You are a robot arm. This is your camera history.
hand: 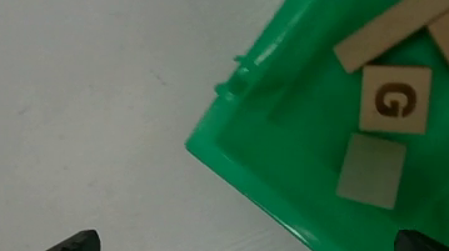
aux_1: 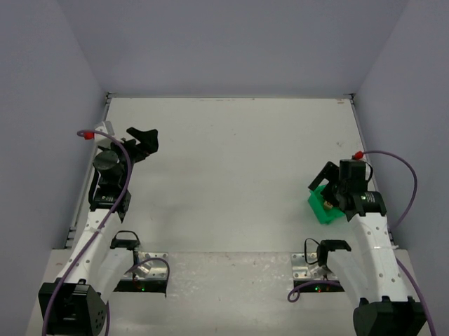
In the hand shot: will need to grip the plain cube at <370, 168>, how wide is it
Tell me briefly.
2.9 centimetres, roughly.
